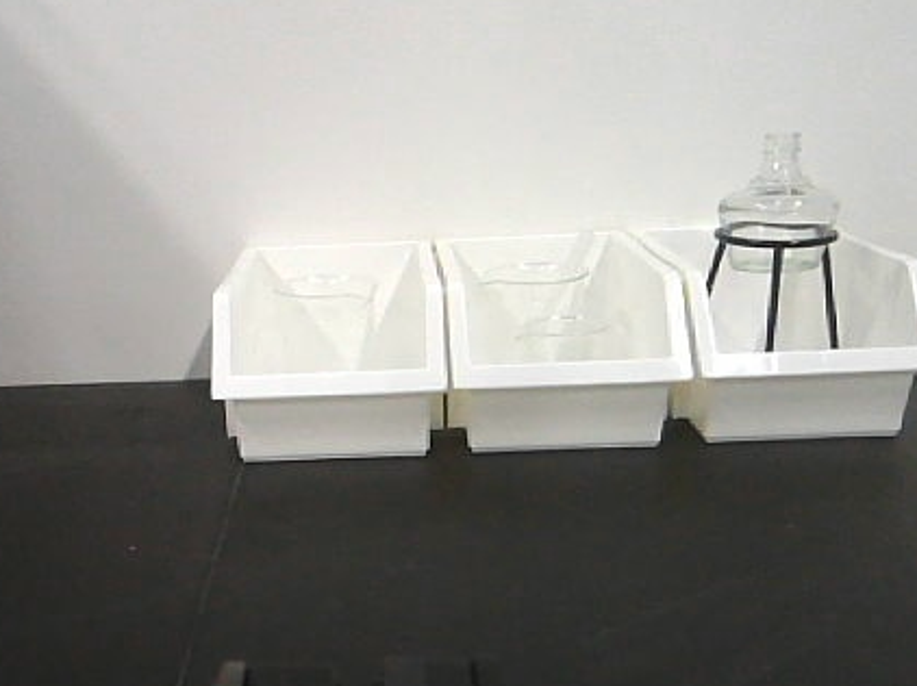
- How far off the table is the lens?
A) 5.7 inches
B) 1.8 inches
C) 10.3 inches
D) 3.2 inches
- C
